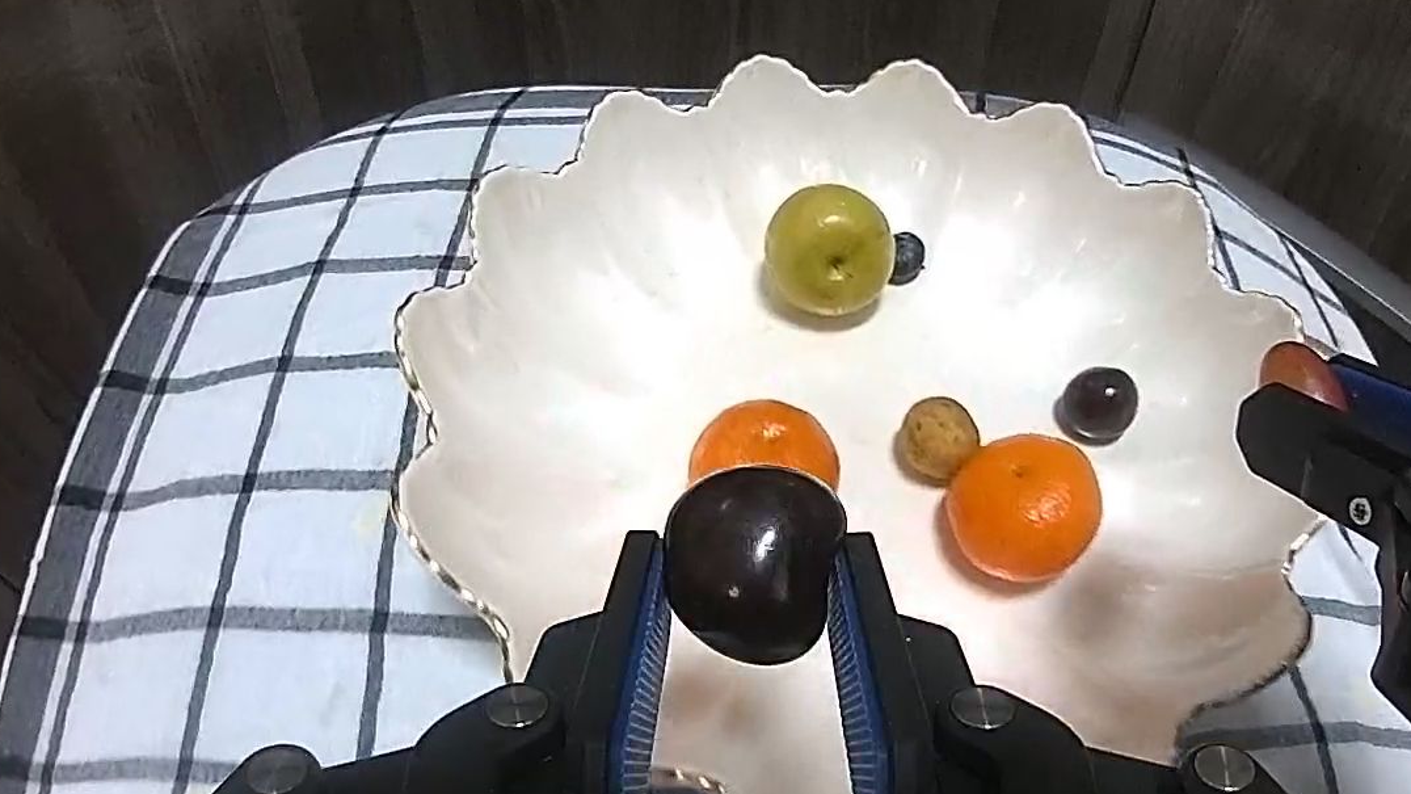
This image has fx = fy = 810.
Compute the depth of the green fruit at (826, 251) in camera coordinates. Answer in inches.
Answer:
About 11.0 inches from the camera.
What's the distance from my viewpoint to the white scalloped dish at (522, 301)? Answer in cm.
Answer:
Depth: 26.0 centimetres.
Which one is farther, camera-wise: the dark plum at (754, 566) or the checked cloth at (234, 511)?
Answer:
The checked cloth, I'd say.
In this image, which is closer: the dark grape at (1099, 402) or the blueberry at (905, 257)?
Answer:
The closer one is the dark grape.
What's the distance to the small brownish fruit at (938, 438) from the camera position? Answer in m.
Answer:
Its depth is about 0.246 metres.
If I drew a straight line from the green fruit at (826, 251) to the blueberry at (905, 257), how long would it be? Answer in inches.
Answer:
I'd say 1.9 inches.
